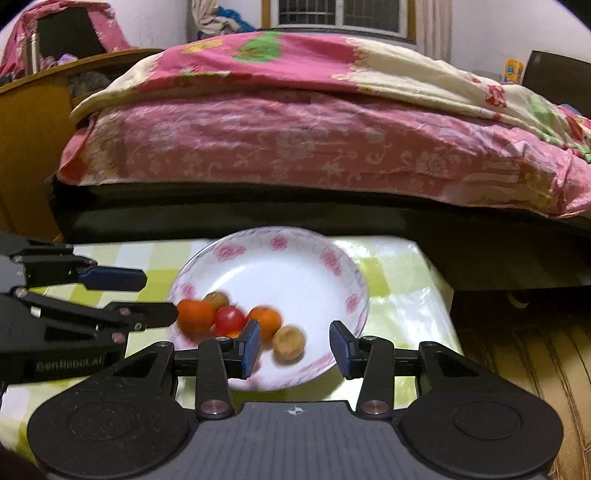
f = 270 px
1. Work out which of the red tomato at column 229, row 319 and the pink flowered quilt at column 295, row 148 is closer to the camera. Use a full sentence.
For the red tomato at column 229, row 319 versus the pink flowered quilt at column 295, row 148, closer to the camera is the red tomato.
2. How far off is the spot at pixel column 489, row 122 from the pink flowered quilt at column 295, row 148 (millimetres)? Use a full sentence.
The estimated distance from the spot at pixel column 489, row 122 to the pink flowered quilt at column 295, row 148 is 287 mm.
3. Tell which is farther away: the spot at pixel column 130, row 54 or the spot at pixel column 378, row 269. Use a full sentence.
Of the spot at pixel column 130, row 54 and the spot at pixel column 378, row 269, the camera is farther from the spot at pixel column 130, row 54.
